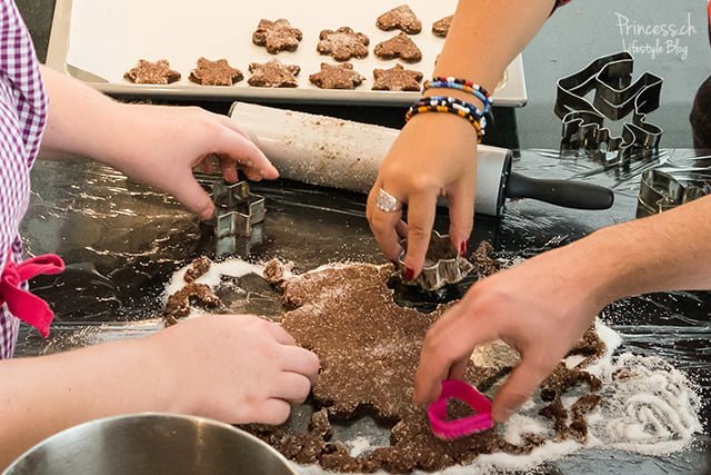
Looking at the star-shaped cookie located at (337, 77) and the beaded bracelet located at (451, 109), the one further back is the star-shaped cookie.
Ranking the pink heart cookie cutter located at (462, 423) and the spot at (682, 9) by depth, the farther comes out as the spot at (682, 9).
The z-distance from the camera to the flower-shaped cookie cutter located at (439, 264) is 101 centimeters.
